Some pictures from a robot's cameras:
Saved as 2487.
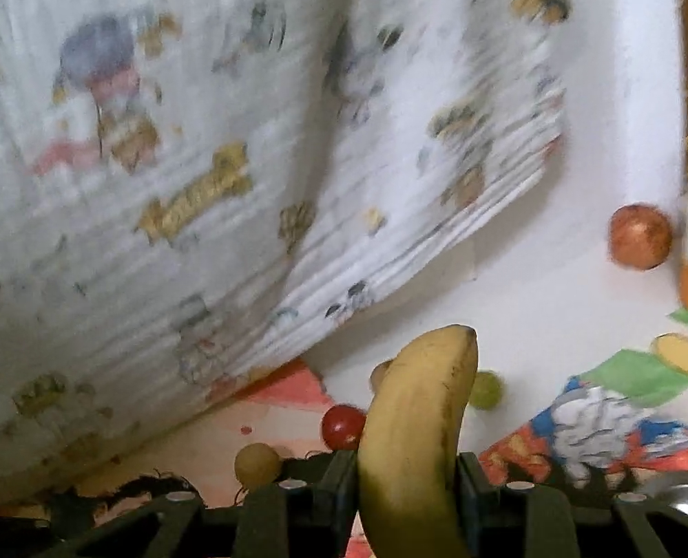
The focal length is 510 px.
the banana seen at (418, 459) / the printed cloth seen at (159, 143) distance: 207 millimeters
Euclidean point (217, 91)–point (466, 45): 163 millimeters
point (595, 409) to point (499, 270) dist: 174 millimeters
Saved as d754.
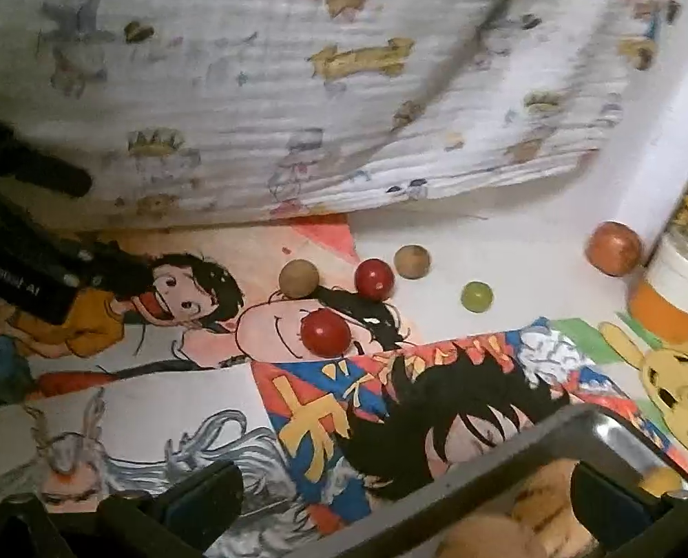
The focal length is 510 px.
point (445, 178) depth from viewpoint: 417 millimeters
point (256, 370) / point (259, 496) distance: 74 millimeters
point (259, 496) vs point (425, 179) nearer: point (259, 496)
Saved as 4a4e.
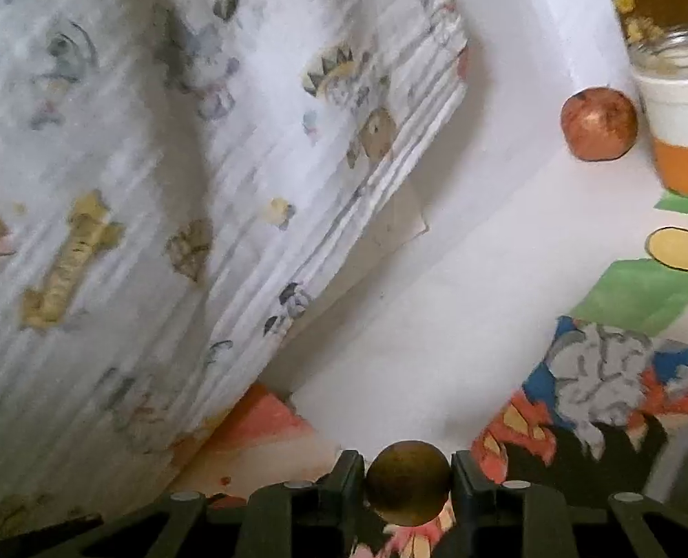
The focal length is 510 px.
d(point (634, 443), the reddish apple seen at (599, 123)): 264 millimeters
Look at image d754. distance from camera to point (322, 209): 395 millimeters
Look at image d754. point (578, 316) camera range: 448 millimeters
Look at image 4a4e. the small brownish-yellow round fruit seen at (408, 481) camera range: 122 millimeters
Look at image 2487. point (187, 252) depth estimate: 274 millimeters
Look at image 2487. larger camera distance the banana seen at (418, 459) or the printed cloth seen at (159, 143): the printed cloth
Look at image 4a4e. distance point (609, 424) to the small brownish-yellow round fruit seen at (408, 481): 131 millimeters
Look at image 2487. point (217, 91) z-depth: 254 millimeters
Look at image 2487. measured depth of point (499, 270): 429 millimeters
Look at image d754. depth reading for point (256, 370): 276 millimeters
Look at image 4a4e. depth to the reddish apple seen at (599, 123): 352 millimeters
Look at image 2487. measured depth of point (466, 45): 308 millimeters
